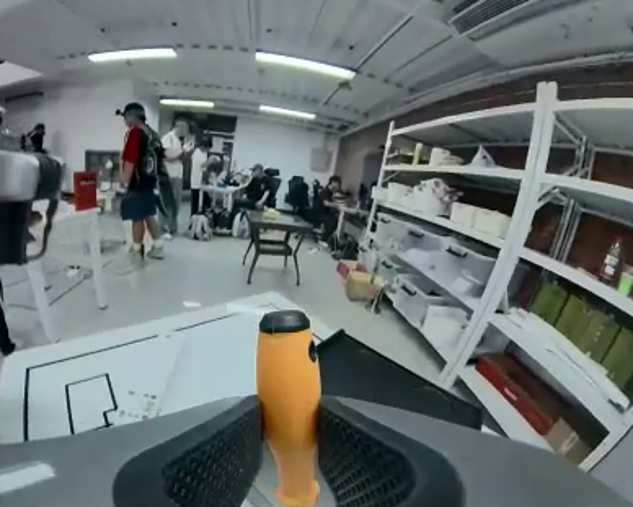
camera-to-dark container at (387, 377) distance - 0.3 m
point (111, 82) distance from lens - 3.5 m
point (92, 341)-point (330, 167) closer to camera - point (92, 341)
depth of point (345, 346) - 0.4 m
